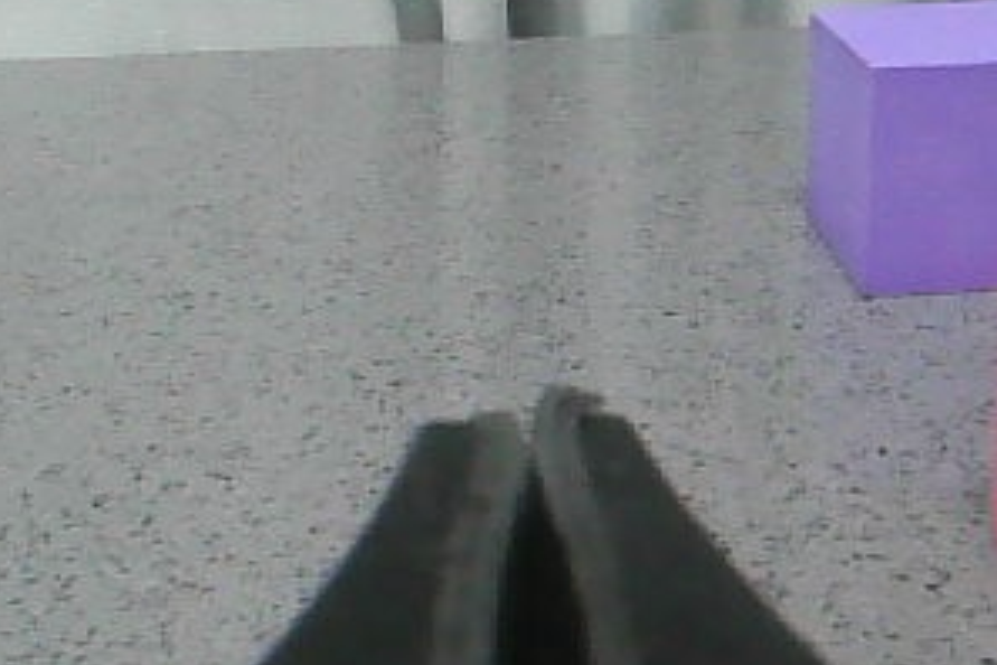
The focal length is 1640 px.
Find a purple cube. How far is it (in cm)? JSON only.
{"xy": [961, 119], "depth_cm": 39.5}
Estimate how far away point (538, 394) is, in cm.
36.5
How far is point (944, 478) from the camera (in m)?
0.325
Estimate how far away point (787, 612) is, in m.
0.284
